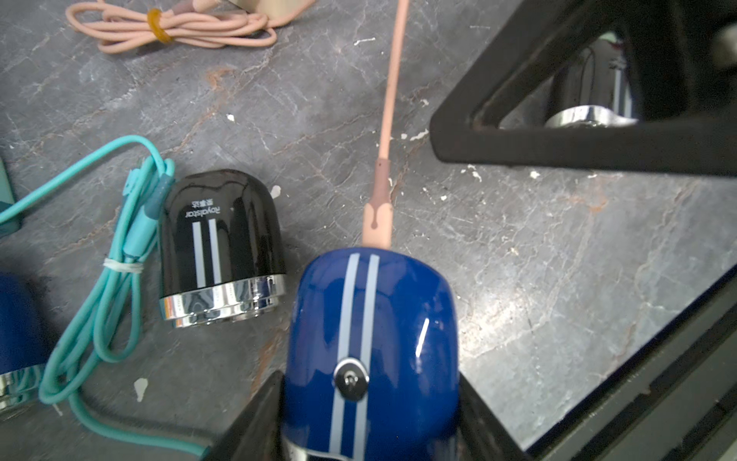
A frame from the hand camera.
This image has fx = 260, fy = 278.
Compute the depth of point column 608, row 72 in camera coordinates. [cm] ~14.6 centimetres.
which is nearer, point column 551, row 388 or point column 395, row 293 Point column 395, row 293.
Which is the more faraway one, point column 121, row 297 or point column 108, row 130? Point column 108, row 130.
Report the depth value at point column 610, row 223. [cm] ~16.6 centimetres.
